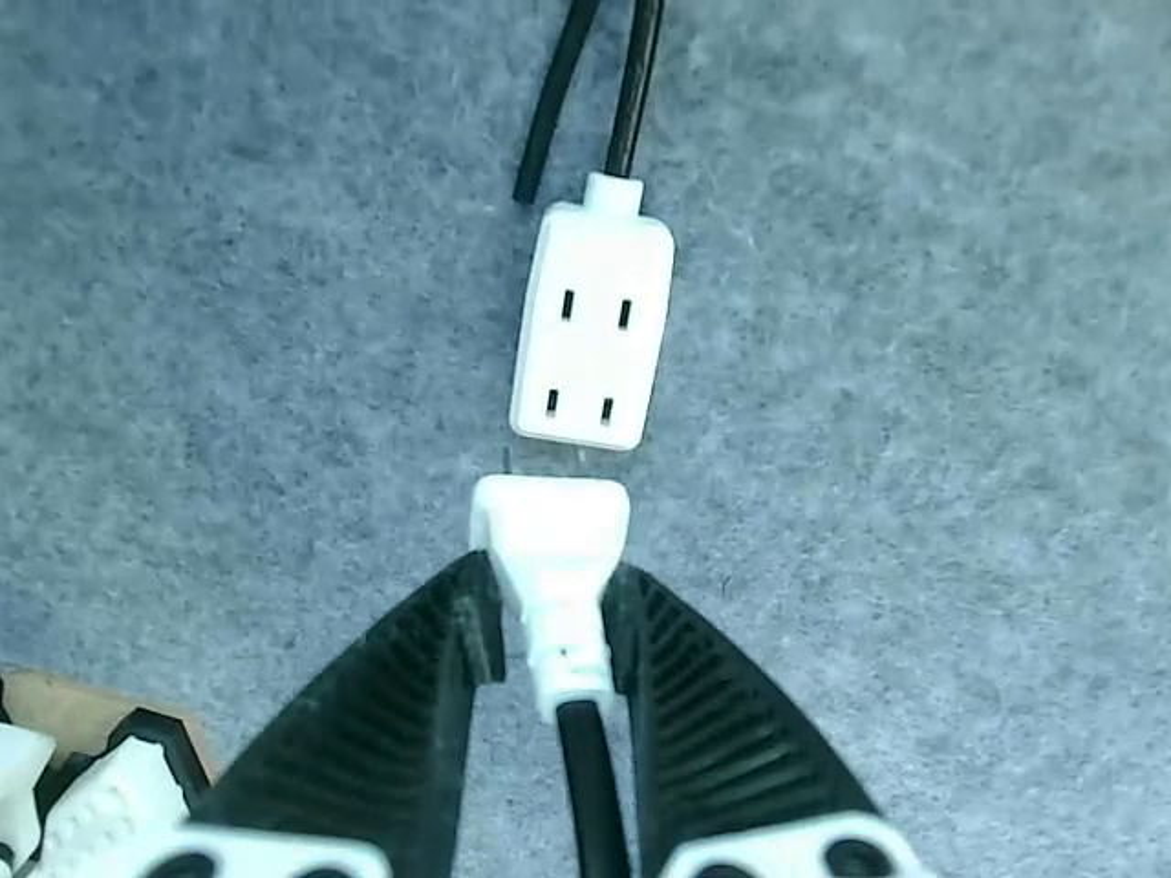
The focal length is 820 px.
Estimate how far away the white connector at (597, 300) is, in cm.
17.1
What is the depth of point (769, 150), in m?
0.174
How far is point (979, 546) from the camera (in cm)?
20.7
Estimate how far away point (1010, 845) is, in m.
0.242
